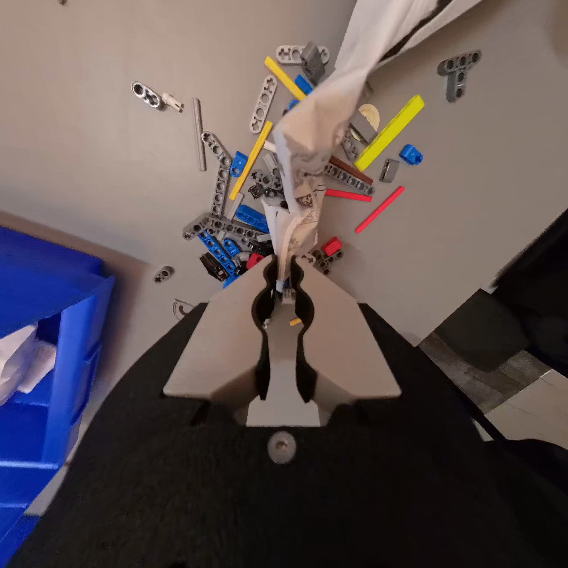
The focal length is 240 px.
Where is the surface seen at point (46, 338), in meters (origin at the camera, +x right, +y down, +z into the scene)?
(-0.200, 0.046, 0.201)

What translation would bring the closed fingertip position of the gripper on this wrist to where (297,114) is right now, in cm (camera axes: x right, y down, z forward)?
(0.5, -5.2, -6.0)

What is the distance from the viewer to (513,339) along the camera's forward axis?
0.362 m

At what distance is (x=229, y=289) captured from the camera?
0.105 m

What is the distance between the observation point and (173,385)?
6.6 centimetres

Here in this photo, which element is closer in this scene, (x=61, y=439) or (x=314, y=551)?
(x=314, y=551)

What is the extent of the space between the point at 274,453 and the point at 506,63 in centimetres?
26.0

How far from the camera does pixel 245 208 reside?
0.174 meters

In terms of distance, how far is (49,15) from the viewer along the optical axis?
0.119m

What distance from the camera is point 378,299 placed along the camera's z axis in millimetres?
242

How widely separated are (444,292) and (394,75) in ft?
0.651

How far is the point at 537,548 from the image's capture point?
0.205 metres

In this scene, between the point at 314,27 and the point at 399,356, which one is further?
the point at 314,27

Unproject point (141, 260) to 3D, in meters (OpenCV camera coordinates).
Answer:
(-0.111, -0.018, 0.187)

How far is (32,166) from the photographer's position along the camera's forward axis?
14.8 centimetres

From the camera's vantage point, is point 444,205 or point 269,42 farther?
point 444,205

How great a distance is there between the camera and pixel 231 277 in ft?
0.658

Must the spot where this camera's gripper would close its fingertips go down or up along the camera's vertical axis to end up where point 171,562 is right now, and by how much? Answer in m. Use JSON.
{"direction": "down", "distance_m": 0.057}

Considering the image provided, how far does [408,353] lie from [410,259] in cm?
17.4

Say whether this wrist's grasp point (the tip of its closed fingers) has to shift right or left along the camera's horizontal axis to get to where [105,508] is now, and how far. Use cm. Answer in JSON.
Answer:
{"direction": "left", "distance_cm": 3.1}

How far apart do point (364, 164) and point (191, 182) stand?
123mm

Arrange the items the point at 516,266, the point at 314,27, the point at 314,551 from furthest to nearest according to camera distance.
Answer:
the point at 516,266 > the point at 314,27 > the point at 314,551

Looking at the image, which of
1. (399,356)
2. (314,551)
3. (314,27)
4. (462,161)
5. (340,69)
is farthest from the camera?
(462,161)

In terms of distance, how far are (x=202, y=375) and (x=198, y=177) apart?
14.3 centimetres

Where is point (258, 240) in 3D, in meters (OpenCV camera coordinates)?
(-0.019, -0.033, 0.177)

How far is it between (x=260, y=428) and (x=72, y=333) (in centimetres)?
16.1

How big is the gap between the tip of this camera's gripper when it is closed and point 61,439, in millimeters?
239
